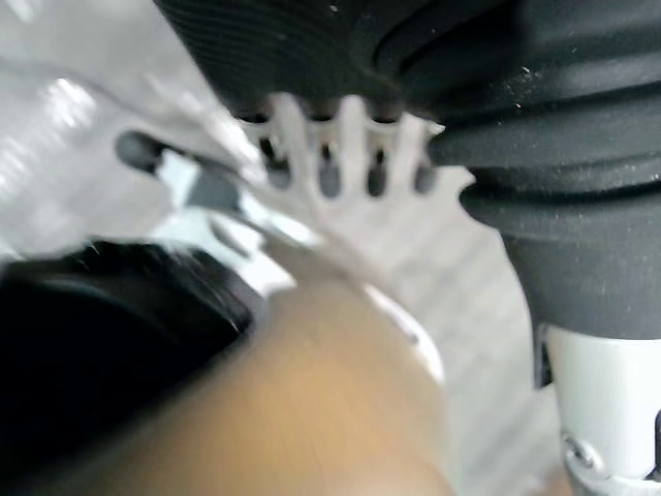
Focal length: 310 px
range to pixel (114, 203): 518 mm
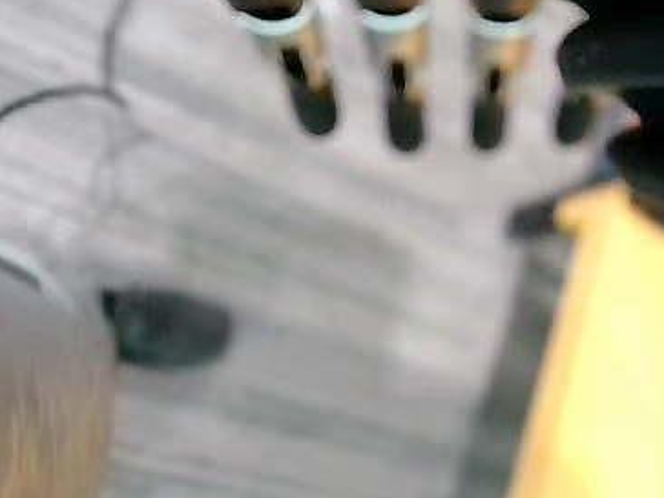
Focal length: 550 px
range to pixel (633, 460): 461 mm
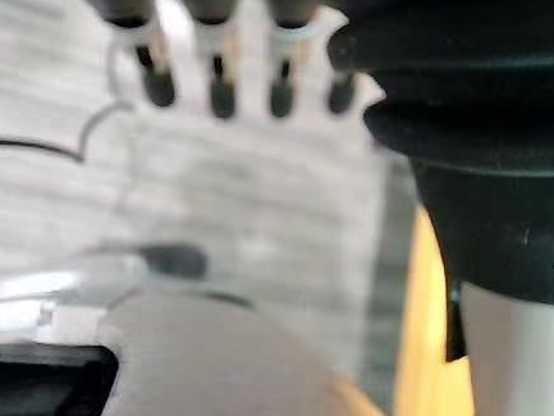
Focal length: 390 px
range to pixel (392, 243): 708 mm
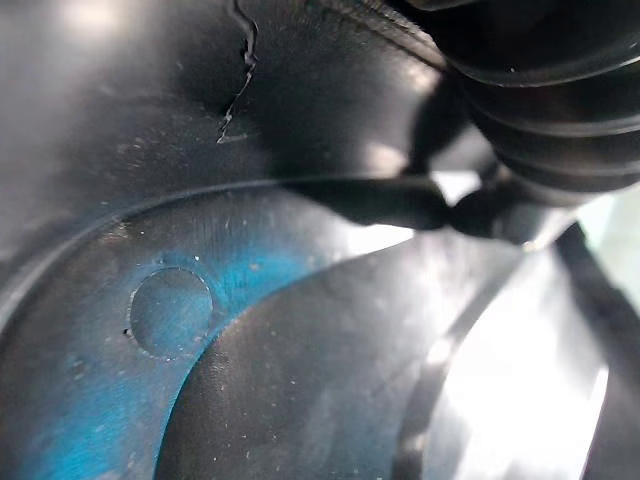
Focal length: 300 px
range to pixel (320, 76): 70 mm
